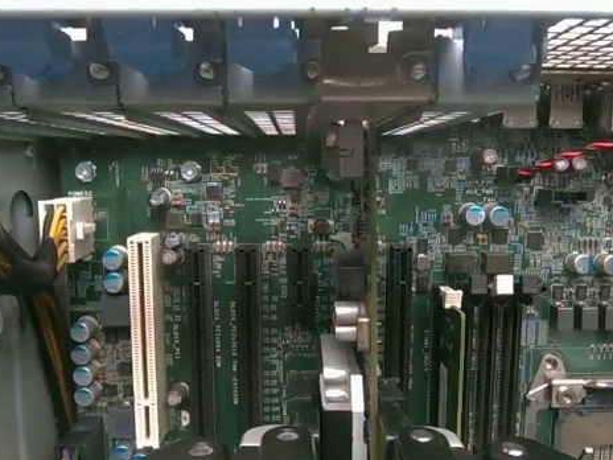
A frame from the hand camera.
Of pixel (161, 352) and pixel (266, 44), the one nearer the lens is pixel (266, 44).
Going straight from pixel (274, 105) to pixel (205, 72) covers 0.015 m.
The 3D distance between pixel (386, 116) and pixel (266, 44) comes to 0.045 m.
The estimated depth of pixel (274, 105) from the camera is 0.105 m.
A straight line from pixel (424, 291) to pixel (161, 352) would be 0.111 m long.
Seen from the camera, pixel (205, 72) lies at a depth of 0.099 m.
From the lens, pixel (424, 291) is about 0.216 m away.
